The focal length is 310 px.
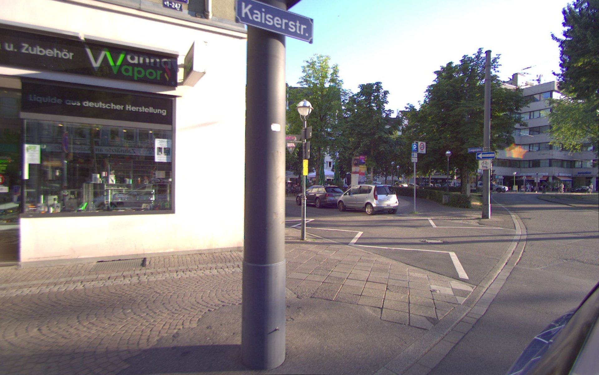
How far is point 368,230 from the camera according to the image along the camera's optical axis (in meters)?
10.5

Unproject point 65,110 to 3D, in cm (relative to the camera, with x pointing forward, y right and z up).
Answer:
(533, -396, 121)

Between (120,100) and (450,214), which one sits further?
(450,214)

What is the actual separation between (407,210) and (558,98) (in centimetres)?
5540

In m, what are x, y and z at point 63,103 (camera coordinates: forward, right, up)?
(5.30, -3.97, 1.31)

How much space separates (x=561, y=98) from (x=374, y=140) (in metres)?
55.1

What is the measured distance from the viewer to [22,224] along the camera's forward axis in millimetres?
4992

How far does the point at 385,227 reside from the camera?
11.4 m

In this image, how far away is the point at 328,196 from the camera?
1939 centimetres

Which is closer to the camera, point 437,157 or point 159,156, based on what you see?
point 159,156

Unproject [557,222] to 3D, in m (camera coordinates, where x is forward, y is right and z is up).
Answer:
(12.52, 10.58, -1.48)

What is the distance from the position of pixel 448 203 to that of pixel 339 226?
42.3 feet

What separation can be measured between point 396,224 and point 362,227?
1.92 meters

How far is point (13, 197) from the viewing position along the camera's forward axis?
9309mm

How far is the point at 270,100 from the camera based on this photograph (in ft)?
8.40

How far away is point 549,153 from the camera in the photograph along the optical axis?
73.6 metres

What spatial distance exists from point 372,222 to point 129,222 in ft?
31.0

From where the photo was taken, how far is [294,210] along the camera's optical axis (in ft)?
58.5

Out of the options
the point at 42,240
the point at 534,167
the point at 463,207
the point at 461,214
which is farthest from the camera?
the point at 534,167

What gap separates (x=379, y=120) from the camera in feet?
60.7

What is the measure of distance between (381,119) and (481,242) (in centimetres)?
1170

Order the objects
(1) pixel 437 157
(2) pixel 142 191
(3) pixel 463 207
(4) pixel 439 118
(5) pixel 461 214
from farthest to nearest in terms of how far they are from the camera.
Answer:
(1) pixel 437 157 → (4) pixel 439 118 → (3) pixel 463 207 → (5) pixel 461 214 → (2) pixel 142 191

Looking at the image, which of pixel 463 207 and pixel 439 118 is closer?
pixel 463 207
